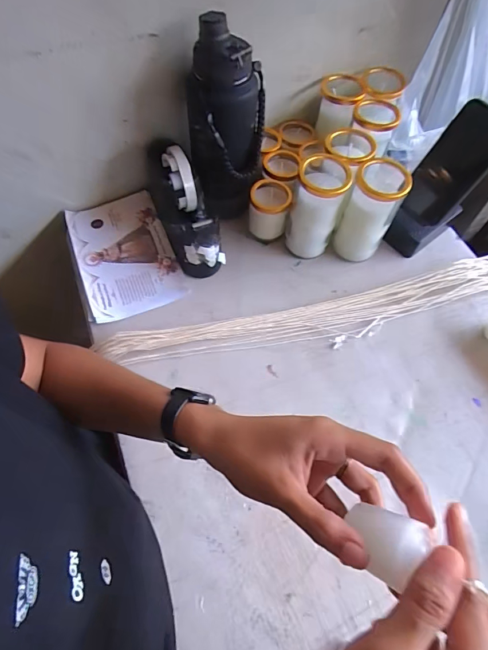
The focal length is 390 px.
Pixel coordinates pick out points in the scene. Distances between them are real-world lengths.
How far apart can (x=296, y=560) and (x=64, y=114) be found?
0.61m

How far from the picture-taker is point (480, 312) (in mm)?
584

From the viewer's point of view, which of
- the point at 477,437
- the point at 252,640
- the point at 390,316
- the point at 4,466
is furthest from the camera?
the point at 390,316

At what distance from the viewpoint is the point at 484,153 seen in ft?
1.80

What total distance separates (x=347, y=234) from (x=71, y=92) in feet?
1.37

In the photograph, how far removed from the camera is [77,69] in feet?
1.53

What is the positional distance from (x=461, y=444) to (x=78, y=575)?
1.441 feet

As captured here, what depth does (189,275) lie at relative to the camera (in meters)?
0.58

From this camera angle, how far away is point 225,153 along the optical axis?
0.51 meters

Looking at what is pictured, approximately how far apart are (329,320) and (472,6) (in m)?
0.49

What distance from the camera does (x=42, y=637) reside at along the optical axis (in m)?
0.21

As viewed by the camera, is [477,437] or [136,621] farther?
[477,437]

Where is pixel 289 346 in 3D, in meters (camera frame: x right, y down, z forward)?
(0.063, 0.029, 0.543)

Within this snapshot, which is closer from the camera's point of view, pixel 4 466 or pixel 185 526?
pixel 4 466

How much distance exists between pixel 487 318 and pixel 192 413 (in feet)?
1.61

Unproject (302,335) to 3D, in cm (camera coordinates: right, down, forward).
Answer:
(8.2, 1.3, 55.1)

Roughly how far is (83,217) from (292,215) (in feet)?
1.12

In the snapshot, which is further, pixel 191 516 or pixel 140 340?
pixel 140 340

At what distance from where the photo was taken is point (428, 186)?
2.109ft

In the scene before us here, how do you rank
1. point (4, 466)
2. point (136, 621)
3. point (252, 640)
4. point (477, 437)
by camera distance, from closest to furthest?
point (4, 466), point (136, 621), point (252, 640), point (477, 437)

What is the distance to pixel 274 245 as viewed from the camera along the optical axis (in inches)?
24.55

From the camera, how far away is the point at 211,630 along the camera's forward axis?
15.35 inches

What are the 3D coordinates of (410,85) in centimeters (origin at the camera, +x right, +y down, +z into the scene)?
(24.8, -35.7, 57.1)
